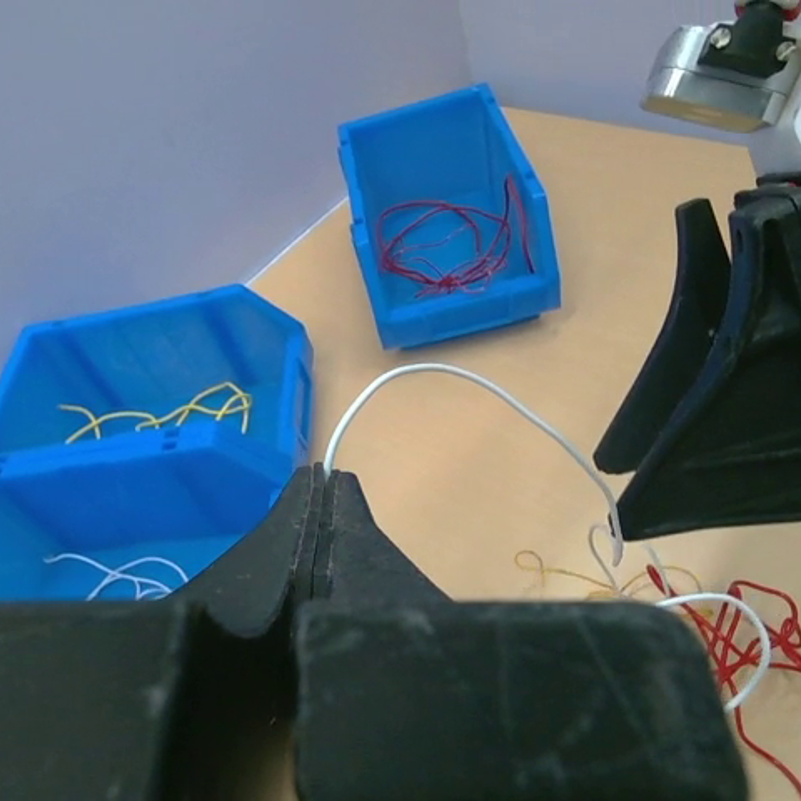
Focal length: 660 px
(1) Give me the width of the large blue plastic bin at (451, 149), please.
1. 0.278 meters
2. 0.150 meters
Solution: 2
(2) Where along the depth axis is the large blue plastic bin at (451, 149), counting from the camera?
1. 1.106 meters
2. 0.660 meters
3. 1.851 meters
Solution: 2
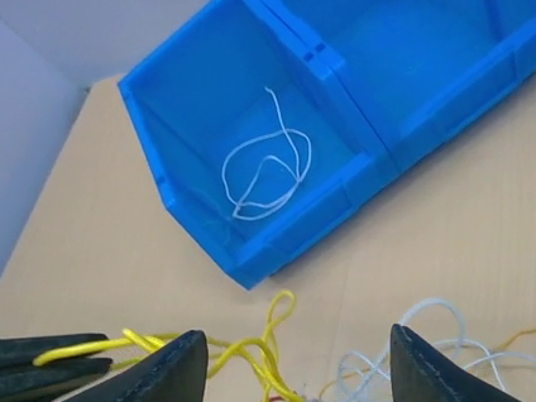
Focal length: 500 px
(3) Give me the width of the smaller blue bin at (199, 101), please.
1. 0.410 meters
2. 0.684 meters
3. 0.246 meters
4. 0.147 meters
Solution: 4
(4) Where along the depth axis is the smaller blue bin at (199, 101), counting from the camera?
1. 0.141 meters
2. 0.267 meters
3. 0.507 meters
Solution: 3
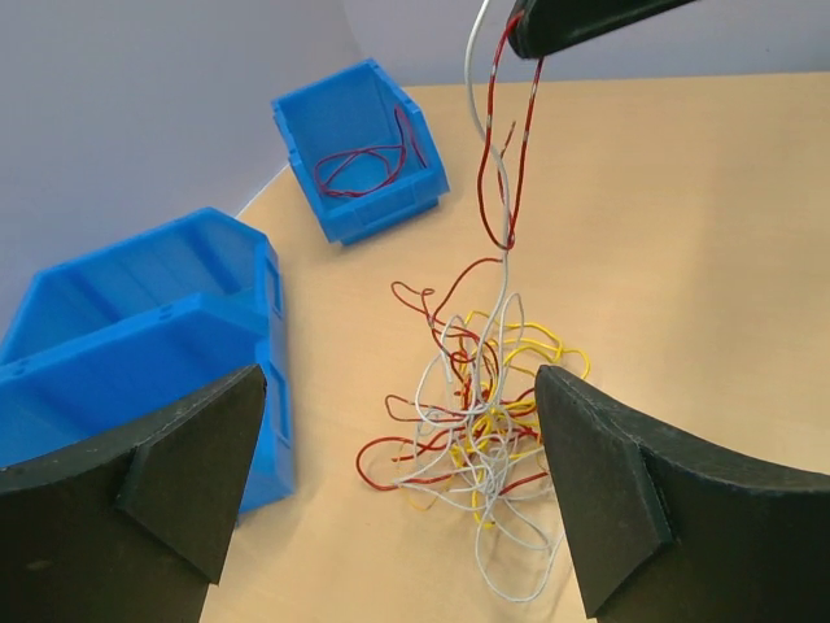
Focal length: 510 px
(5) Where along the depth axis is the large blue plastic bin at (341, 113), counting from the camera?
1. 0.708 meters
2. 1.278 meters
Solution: 1
